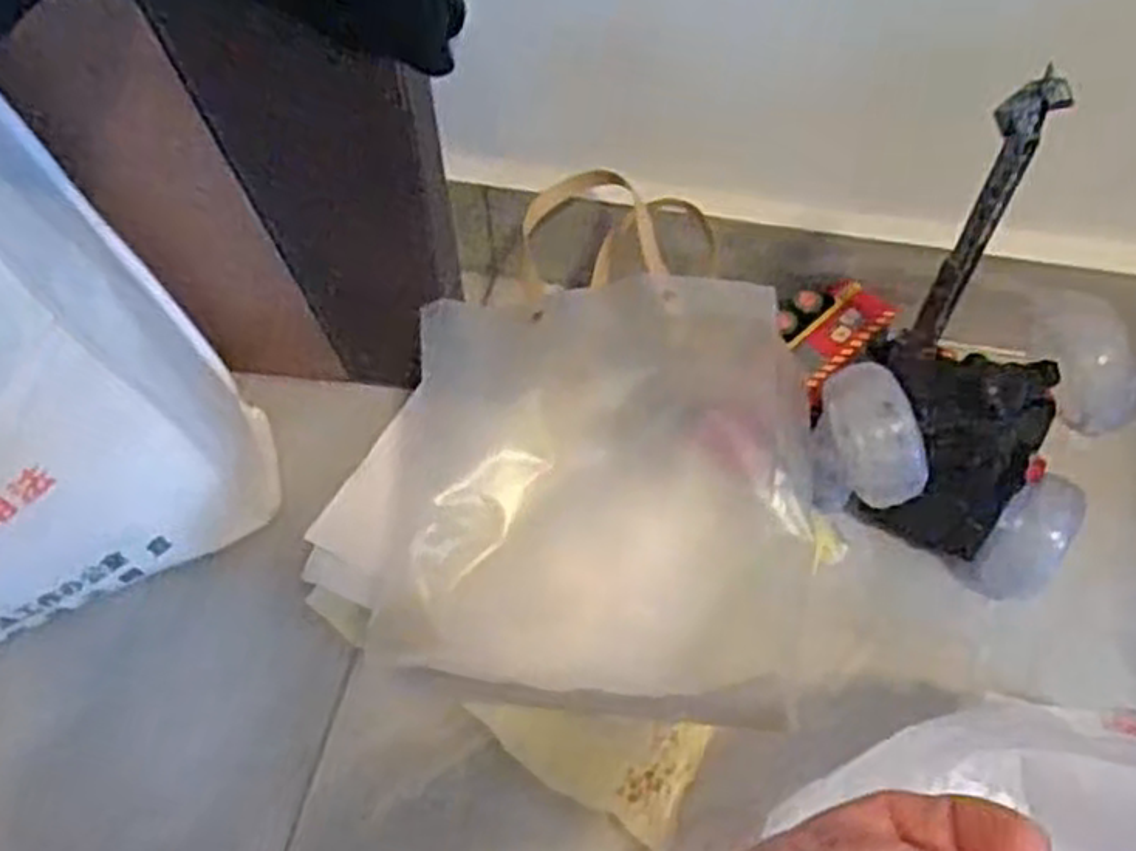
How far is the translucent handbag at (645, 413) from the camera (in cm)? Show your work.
Edge pixels: (681, 198), (529, 703)
Actual span ~ 29.3 cm
Span in the image = sqrt((681 - 529)**2 + (703 - 198)**2) = 527 px
Focal length ~ 1100 px
Depth = focal length * actual span / span in the image = 1100 * 29.3 / 527 = 61.2 cm
